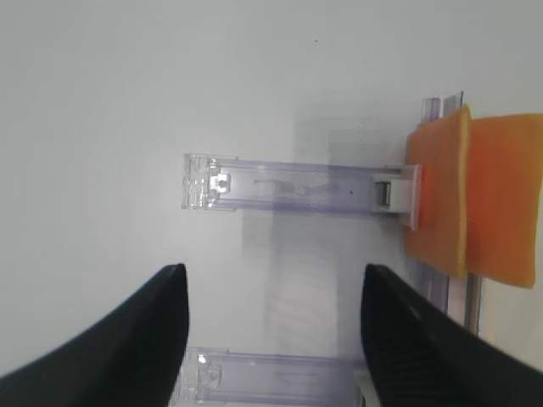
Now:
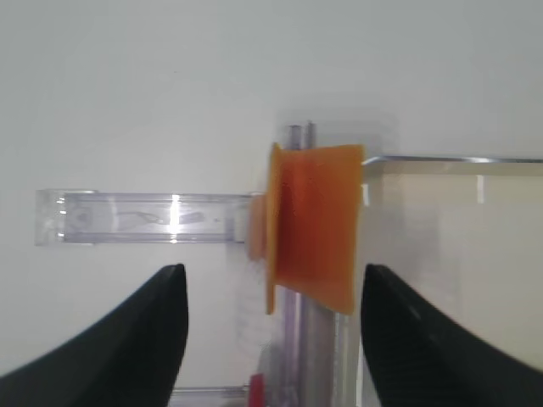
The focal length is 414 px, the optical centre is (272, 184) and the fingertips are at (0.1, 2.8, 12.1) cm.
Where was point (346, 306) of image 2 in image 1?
[527, 275]
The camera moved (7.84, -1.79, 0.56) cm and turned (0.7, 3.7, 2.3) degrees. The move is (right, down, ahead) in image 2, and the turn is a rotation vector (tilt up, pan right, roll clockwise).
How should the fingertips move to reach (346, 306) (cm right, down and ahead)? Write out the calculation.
Match in image 1: (527, 275)
Lens distortion: small
Without the rotation = (527, 275) rotated by (-0.7, -3.7, -2.3) degrees = (495, 267)
Shift in x = 495 − 346 = 149 px
Pixels from centre = 495 − 272 = 223 px
Depth = (focal length × move right − pixels from centre × move ahead) ÷ shift = (414 × 7.84 − 223 × 0.56) ÷ 149 = (3245.76 − 124.88) ÷ 149 = 3120.88 ÷ 149 = 20.9 cm
Right of the camera = (x − centre x) × depth ÷ focal length = (346 − 272) × 20.9 ÷ 414 = 3.7 cm
Down from the camera = (y − centre y) × depth ÷ focal length = (306 − 184) × 20.9 ÷ 414 = 6.2 cm
From the fingertips = (right, down, depth) − fingertips = (3.7, 6.2, 20.9) − (0.1, 2.8, 12.1) = (3.6, 3.4, 8.8) cm
Between the fingers? no
